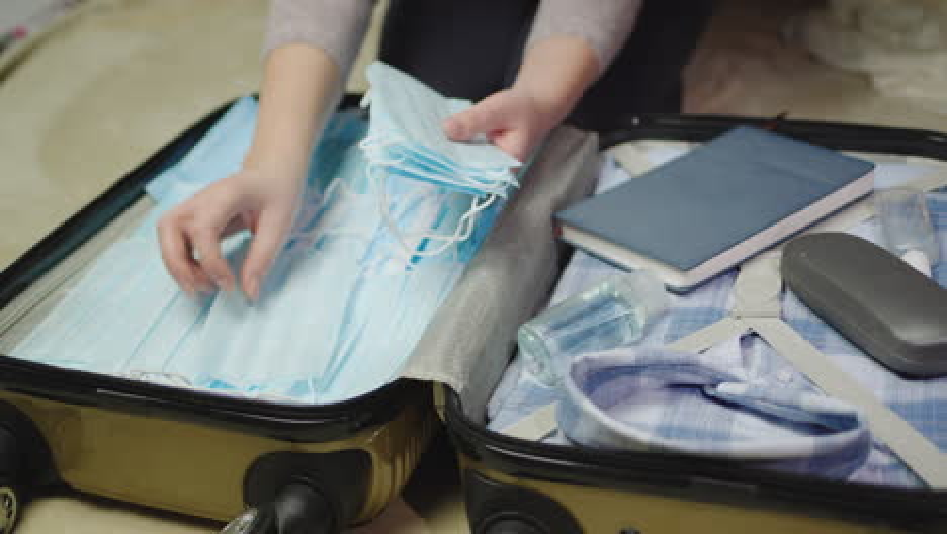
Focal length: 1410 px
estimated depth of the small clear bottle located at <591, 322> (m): 0.839
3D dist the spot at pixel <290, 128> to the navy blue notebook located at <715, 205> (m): 0.285
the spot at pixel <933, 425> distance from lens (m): 0.743
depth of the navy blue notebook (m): 0.906
